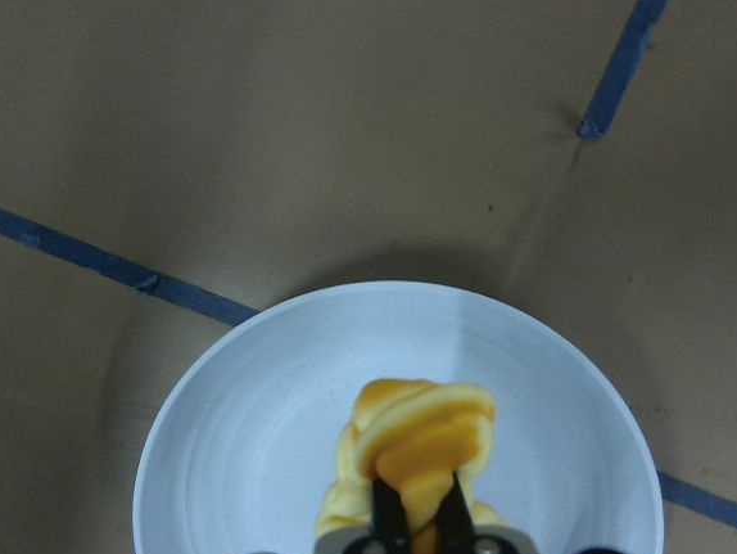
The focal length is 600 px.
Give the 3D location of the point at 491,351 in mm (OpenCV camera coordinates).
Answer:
(46, 28, 226)

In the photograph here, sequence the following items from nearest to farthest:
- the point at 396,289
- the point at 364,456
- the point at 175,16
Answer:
1. the point at 364,456
2. the point at 396,289
3. the point at 175,16

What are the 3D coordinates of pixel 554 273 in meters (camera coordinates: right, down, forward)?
(0.072, -0.001, 0.231)

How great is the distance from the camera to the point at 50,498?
0.262m

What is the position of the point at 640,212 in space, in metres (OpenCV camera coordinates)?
(0.102, -0.024, 0.225)

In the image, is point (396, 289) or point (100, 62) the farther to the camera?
point (100, 62)

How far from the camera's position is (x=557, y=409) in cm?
22.8

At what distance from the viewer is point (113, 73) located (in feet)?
0.756

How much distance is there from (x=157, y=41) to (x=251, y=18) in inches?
1.46

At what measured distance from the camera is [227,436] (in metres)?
0.240

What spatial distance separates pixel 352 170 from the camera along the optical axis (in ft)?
0.754

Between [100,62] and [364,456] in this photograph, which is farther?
[100,62]

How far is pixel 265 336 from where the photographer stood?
22.0cm

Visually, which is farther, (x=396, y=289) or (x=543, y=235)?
(x=543, y=235)

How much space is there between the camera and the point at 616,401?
0.686 feet

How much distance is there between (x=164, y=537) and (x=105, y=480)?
0.042 meters

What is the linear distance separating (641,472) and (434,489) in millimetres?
117

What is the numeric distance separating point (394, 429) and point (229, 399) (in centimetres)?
11.1

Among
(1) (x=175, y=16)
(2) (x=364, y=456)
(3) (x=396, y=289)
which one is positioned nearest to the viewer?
(2) (x=364, y=456)

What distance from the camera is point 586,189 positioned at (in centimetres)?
22.5

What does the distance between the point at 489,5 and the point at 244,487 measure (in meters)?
0.211

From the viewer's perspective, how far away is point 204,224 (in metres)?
0.237
